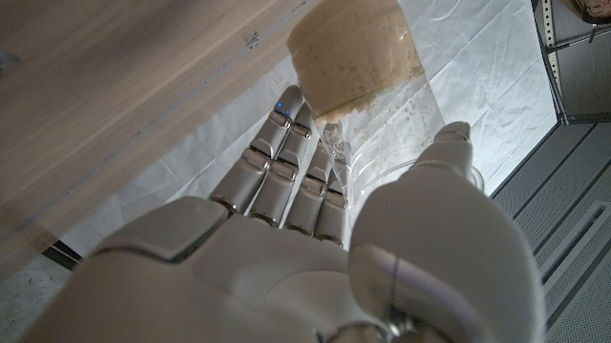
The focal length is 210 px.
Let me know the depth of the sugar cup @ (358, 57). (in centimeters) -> Maybe 9.0 centimeters.
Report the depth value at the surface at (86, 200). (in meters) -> The depth is 0.367 meters.
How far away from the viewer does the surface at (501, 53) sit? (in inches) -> It's about 30.2 inches away.
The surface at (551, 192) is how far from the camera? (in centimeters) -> 138.4 centimeters, roughly.
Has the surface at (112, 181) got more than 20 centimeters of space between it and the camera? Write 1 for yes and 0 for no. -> 1
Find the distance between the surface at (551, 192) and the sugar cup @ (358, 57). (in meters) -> I'd say 2.032 meters.
